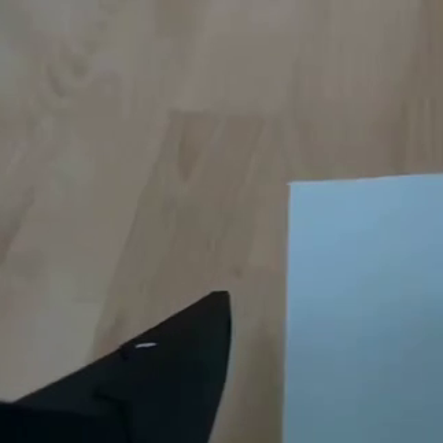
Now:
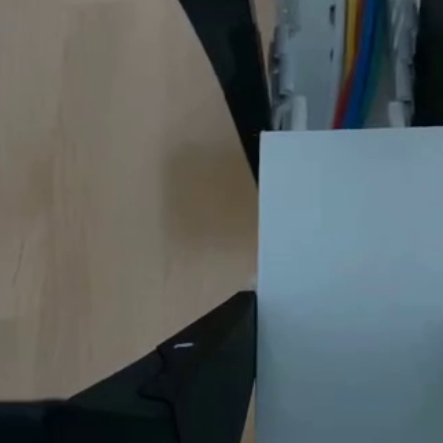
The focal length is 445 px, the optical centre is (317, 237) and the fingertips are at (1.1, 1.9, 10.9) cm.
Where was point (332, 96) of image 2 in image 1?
out of view
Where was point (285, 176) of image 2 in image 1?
out of view
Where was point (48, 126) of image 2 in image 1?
[405, 63]
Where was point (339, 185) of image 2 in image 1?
out of view
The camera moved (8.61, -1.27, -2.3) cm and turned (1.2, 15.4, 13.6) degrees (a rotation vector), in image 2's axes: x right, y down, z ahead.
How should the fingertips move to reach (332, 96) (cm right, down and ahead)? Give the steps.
Same point in image 1: out of view, so can't triangulate
Depth by eye ~ 13.2 cm
Right of the camera = (x - centre x) * depth / focal length = (332 - 317) * 13.2 / 445 = 0.4 cm
Down from the camera = (y - centre y) * depth / focal length = (96 - 237) * 13.2 / 445 = -4.2 cm
Offset = (right, down, depth) - fingertips = (0.4, -4.2, 13.2) - (1.1, 1.9, 10.9) = (-0.7, -6.1, 2.3) cm
Is that point where the fingertips would close? no
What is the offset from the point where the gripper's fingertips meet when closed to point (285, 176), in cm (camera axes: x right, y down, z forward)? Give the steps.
Same point in image 1: out of view, so can't triangulate
Depth by eye ~ 11.6 cm
Right of the camera = (x - centre x) * depth / focal length = (285 - 317) * 11.6 / 445 = -0.8 cm
Down from the camera = (y - centre y) * depth / focal length = (176 - 237) * 11.6 / 445 = -1.6 cm
Offset = (right, down, depth) - fingertips = (-0.8, -1.6, 11.6) - (1.1, 1.9, 10.9) = (-1.9, -3.5, 0.7) cm
Is that point where the fingertips would close? no
